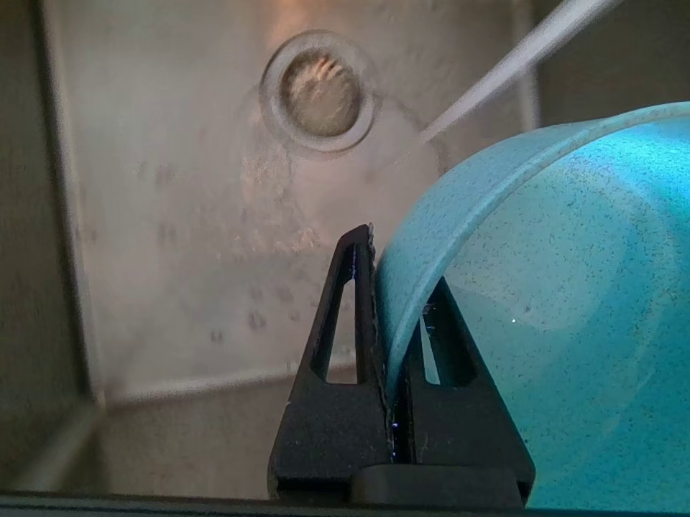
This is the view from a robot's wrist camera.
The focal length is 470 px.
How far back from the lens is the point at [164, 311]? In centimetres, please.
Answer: approximately 40.0 cm
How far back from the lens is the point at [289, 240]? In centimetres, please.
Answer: approximately 43.5 cm
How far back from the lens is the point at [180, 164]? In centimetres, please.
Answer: approximately 41.5 cm
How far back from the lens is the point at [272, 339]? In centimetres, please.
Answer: approximately 42.1 cm
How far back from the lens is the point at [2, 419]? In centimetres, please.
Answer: approximately 25.2 cm
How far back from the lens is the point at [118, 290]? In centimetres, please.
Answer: approximately 39.4 cm
